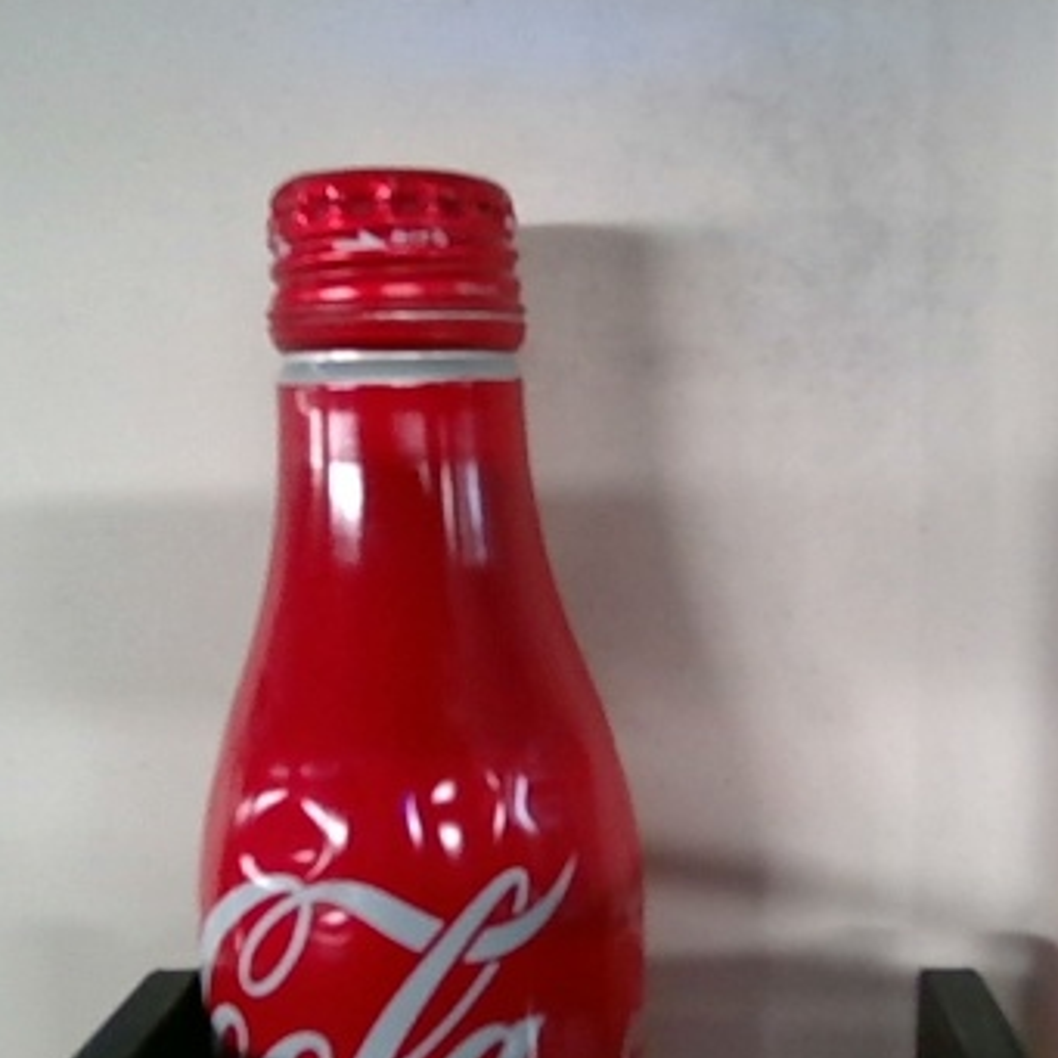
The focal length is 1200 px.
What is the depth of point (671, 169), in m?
0.161
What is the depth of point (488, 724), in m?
0.124
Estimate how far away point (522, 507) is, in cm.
13.4
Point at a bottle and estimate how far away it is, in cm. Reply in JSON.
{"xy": [423, 857], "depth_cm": 11.9}
